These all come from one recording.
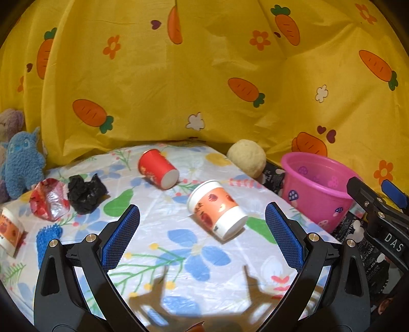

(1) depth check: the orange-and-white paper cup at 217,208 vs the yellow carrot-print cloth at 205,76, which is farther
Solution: yellow carrot-print cloth
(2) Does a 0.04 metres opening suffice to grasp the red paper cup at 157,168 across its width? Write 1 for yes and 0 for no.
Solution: 0
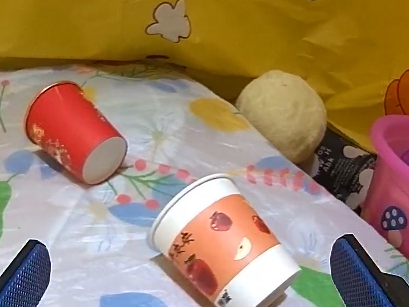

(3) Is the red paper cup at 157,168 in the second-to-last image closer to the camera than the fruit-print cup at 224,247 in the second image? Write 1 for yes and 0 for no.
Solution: 0
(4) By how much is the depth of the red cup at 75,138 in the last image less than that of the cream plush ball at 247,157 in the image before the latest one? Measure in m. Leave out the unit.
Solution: 0.209
